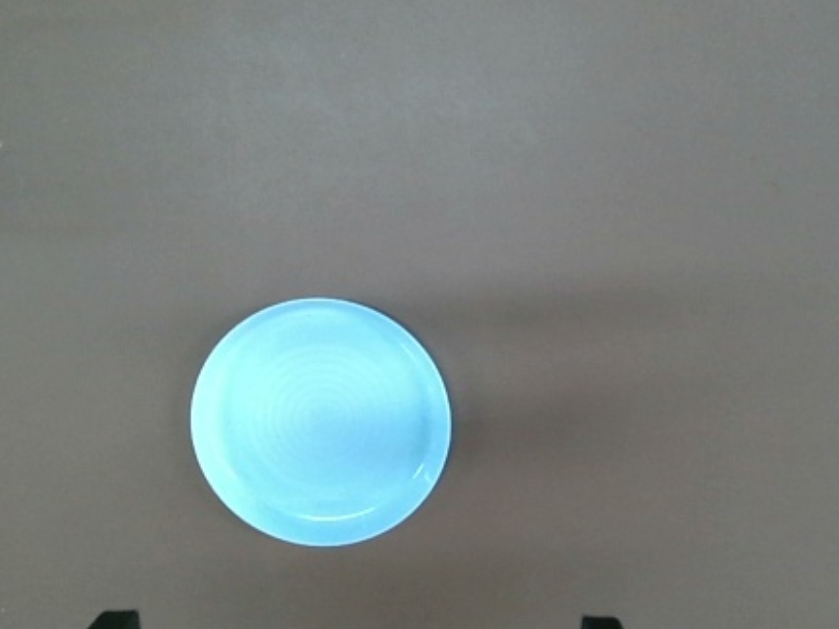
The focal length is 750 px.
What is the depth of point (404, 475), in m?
0.548
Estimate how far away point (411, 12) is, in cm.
48.6
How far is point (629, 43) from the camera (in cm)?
49.1
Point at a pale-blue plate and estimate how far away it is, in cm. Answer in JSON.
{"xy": [321, 421], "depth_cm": 54.1}
